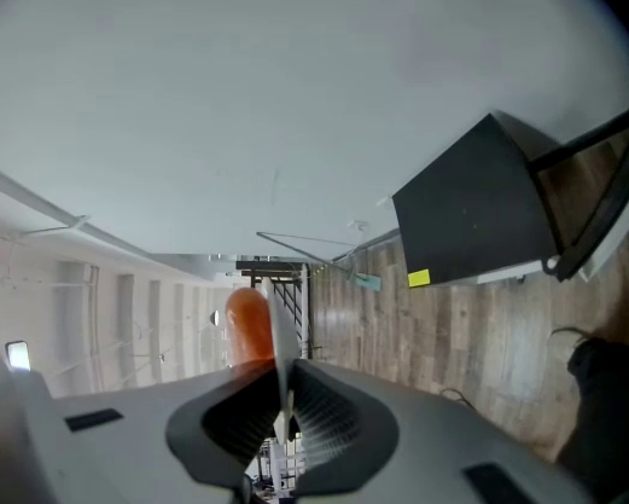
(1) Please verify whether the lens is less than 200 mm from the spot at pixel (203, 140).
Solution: no
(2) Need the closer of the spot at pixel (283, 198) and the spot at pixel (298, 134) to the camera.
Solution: the spot at pixel (298, 134)
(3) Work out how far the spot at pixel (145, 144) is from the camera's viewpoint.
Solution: 352 mm
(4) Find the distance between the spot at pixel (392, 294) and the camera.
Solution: 1269 mm
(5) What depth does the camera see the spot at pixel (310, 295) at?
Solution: 2975 mm
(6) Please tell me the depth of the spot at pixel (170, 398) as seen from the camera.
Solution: 42 mm
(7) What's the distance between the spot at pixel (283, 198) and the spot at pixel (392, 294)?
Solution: 1012 mm
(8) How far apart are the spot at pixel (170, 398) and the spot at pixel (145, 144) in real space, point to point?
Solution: 638 mm
